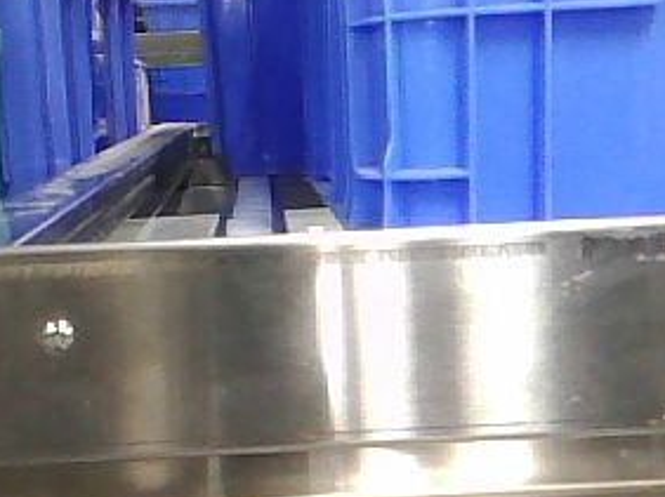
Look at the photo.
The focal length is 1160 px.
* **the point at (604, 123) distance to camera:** 40.8 cm
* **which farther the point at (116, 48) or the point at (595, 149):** the point at (116, 48)
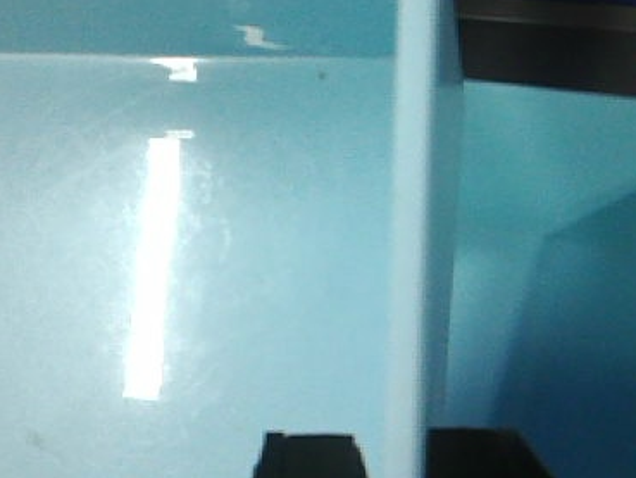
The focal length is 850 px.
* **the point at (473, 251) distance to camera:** 50.9 cm
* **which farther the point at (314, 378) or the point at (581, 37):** the point at (581, 37)
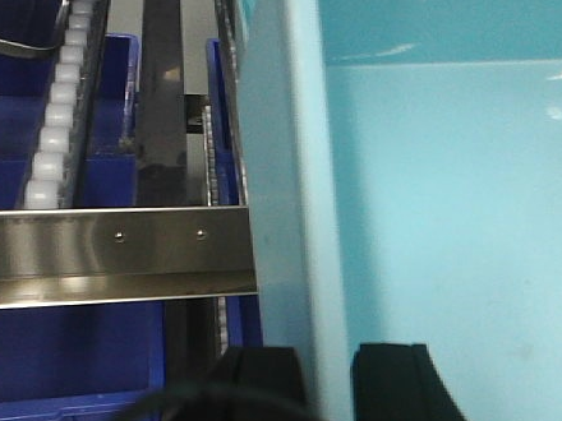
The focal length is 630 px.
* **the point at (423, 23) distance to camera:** 21.4 cm
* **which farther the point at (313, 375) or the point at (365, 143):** the point at (365, 143)
